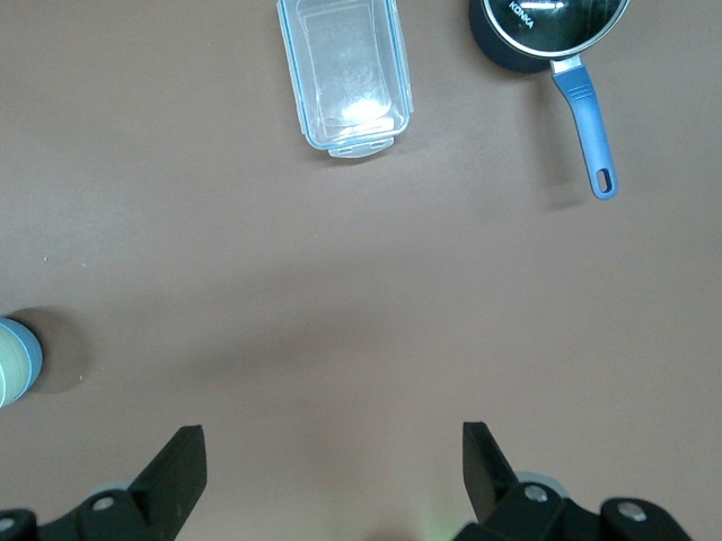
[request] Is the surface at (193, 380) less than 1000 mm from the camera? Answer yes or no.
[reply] yes
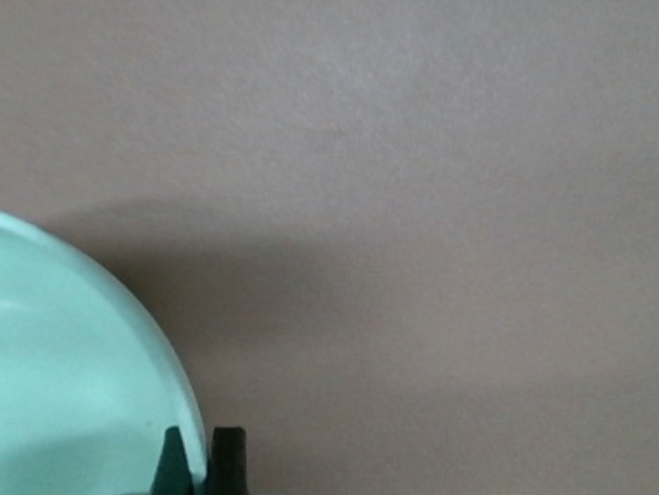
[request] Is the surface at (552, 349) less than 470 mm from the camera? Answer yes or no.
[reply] yes
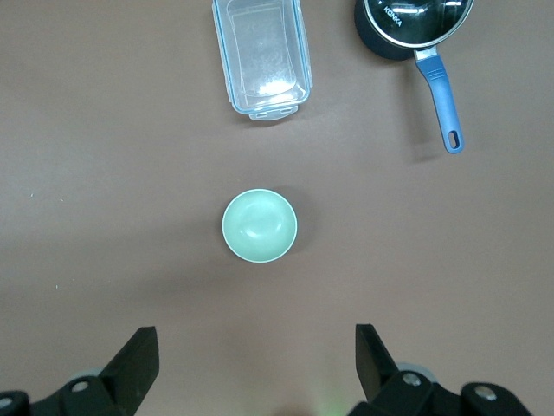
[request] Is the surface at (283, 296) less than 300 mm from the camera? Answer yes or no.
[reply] no
